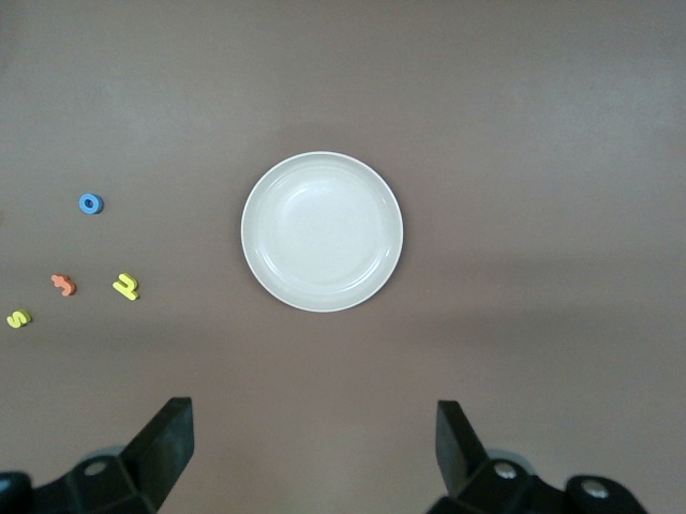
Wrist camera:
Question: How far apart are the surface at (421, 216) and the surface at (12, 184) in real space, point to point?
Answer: About 52.3 cm, straight-line.

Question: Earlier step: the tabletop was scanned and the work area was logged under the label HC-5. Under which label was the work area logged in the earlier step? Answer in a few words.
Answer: HC-5

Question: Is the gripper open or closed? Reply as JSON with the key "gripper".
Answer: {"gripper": "open"}

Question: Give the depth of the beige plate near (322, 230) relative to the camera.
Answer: It's about 52.8 cm away.

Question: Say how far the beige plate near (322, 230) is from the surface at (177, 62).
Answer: Close to 26.6 cm.

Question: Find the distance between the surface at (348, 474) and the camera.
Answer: Estimated at 60.5 cm.

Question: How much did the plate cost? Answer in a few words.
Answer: Can't tell from the photo

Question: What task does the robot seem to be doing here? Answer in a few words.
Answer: Possibly moving the letters onto the plate

